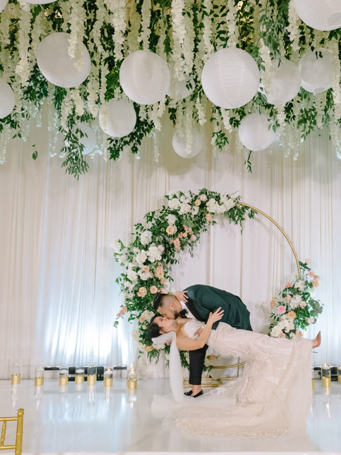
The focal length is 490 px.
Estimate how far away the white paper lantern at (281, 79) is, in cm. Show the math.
Opposite edges: (283, 58), (283, 104)
Physical span ≈ 28.2 cm
Apparent span = 104 − 58 = 46 px
Distance from the camera = focal length × physical span / apparent span = 490 × 28.2 / 46 = 300.4 cm
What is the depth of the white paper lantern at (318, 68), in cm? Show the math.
Opposite edges: (319, 47), (319, 92)
Physical span ≈ 28.9 cm
Apparent span = 92 − 47 = 45 px
Distance from the camera = focal length × physical span / apparent span = 490 × 28.9 / 45 = 314.7 cm
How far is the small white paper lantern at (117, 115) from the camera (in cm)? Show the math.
Opposite edges: (117, 98), (117, 137)
Physical span ≈ 27.9 cm
Apparent span = 137 − 98 = 39 px
Distance from the camera = focal length × physical span / apparent span = 490 × 27.9 / 39 = 350.5 cm
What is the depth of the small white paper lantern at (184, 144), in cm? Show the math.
Opposite edges: (172, 142), (203, 142)
Physical span ≈ 28.0 cm
Apparent span = 203 − 172 = 31 px
Distance from the camera = focal length × physical span / apparent span = 490 × 28.0 / 31 = 442.6 cm
